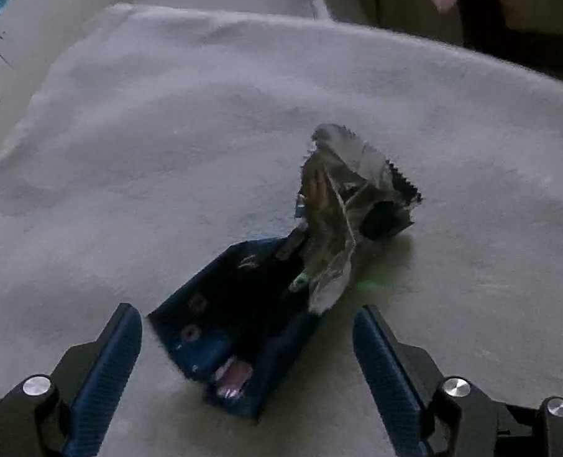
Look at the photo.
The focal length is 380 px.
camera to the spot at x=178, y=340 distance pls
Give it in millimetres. 143 mm
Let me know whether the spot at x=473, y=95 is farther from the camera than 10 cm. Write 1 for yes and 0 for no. 1
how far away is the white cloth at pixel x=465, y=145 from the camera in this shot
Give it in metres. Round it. 0.18 m
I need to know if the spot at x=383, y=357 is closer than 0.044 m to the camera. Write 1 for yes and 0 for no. 0
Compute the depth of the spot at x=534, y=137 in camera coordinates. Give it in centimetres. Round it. 18 cm
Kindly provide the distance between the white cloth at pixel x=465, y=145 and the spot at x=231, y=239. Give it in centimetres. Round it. 13 cm
